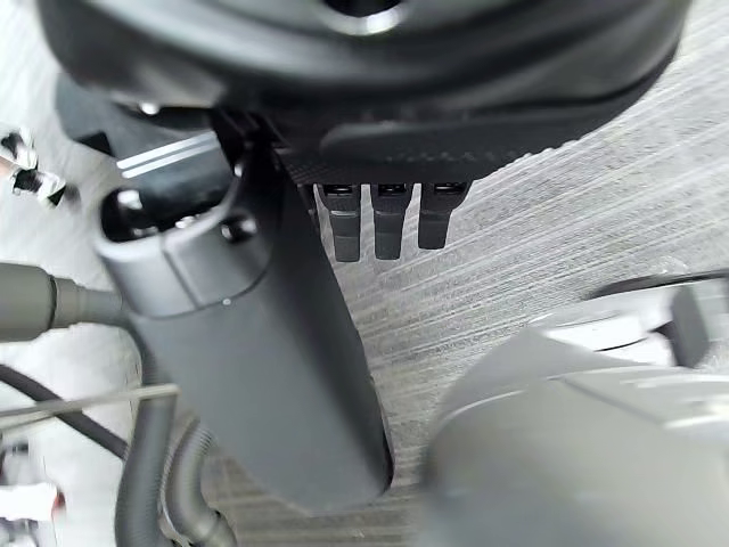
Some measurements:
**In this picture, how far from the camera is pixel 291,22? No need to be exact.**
The depth is 4 centimetres.

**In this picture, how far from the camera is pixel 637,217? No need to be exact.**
The depth is 49 centimetres.

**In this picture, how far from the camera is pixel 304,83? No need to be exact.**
The depth is 4 centimetres.

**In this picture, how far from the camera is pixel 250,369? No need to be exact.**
The depth is 6 centimetres.

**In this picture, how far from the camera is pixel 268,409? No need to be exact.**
The depth is 7 centimetres.

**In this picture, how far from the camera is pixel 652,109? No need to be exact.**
The depth is 49 centimetres.

